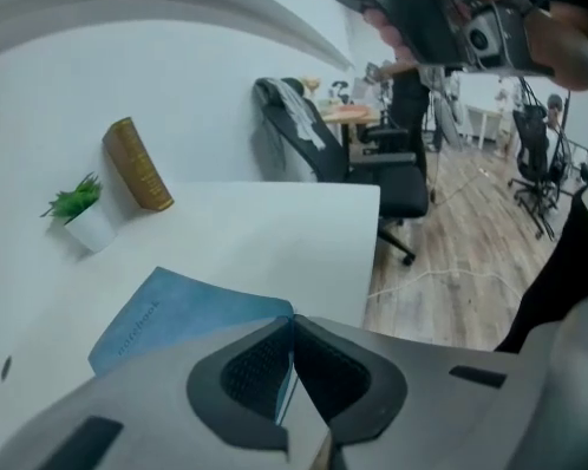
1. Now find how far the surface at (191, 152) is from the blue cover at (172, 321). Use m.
0.610
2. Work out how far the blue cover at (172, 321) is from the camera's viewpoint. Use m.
0.146
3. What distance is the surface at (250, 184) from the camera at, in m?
0.375
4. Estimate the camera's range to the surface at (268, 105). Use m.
0.725
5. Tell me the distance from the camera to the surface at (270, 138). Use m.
0.917
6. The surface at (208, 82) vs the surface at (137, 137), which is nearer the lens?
surface at (137, 137)
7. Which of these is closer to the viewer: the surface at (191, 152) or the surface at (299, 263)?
surface at (299, 263)
